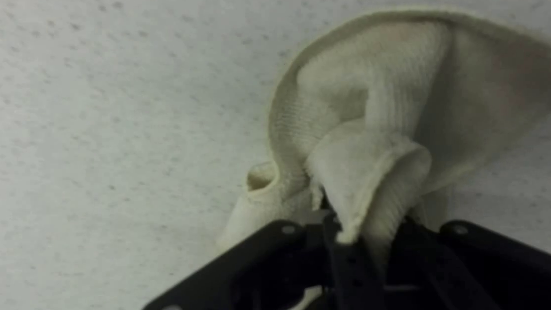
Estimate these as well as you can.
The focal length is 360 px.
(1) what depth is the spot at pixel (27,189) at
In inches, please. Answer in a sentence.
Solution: The z-distance from the camera to the spot at pixel (27,189) is 7.7 inches.
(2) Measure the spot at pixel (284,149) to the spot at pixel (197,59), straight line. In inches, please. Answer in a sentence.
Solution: The distance of the spot at pixel (284,149) from the spot at pixel (197,59) is about 2.2 inches.
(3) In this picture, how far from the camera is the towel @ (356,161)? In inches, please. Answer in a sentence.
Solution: In camera coordinates, the towel @ (356,161) has a depth of 5.2 inches.
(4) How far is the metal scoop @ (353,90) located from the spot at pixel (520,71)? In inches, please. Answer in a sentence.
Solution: I don't see a metal scoop.
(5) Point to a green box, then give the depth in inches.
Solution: I can't answer that: there isn't a green box in the photo.
